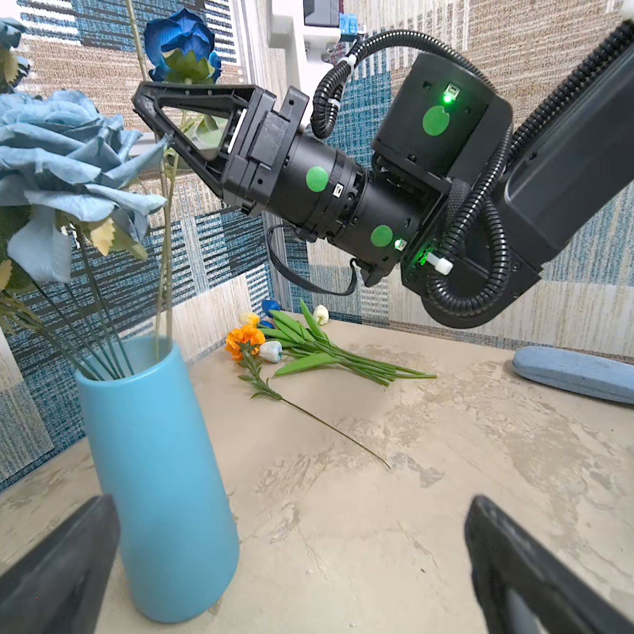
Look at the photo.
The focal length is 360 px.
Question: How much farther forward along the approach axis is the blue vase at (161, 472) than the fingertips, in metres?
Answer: 0.123

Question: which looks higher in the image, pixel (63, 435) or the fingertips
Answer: pixel (63, 435)

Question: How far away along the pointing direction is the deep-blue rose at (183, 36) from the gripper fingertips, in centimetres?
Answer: 33.8

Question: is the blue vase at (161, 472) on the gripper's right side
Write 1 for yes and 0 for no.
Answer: 0

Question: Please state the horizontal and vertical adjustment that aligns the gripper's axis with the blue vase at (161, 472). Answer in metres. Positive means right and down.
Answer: -0.089, 0.126

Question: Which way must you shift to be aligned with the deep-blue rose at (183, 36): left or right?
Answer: left

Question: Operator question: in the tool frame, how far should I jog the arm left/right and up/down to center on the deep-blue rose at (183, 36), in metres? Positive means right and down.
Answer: -0.089, -0.149

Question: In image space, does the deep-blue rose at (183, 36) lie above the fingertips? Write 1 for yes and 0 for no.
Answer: 1

